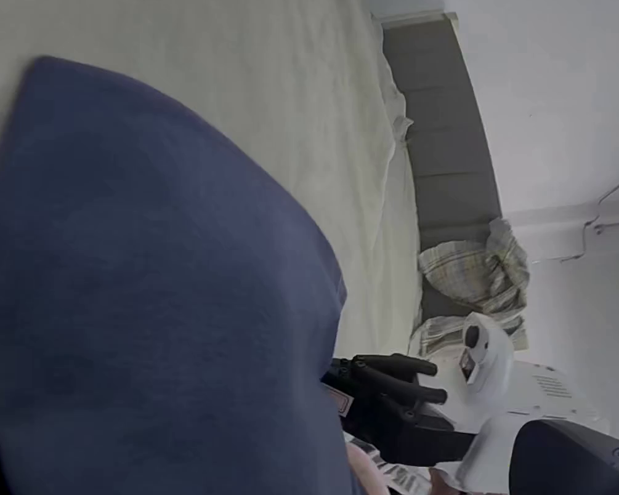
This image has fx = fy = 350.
> How much distance separates the camera from point column 329, row 138? Roughly is fine.
Roughly 0.3m
> Depth estimate for point column 521, row 95, please. Roughly is fine.
Roughly 1.6m
> quick q: point column 287, row 133 farther from cam than point column 605, row 179?
No
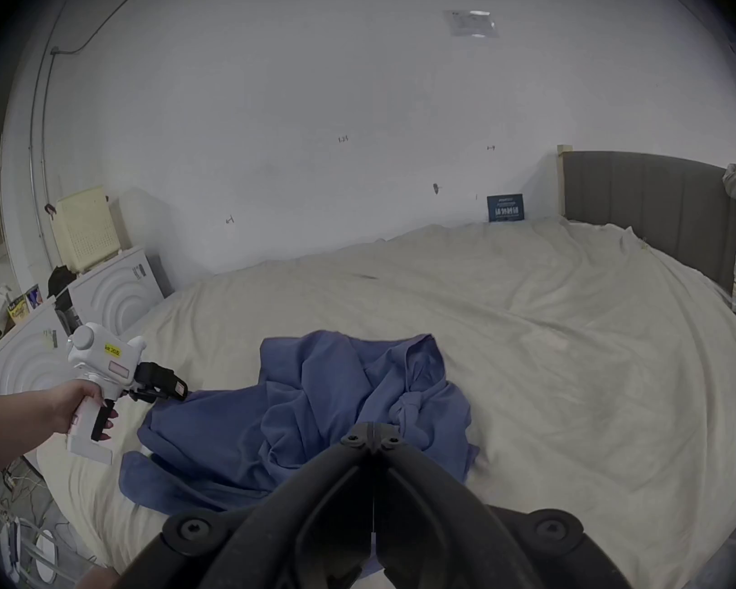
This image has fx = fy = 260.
> How much distance separates the camera from point column 337, row 238? Roughly is fine.
Roughly 1.1m
> Depth estimate for point column 274, row 176, please. Roughly is fine.
Roughly 1.0m
> quick q: point column 506, row 238 farther from cam than point column 355, row 235?
No
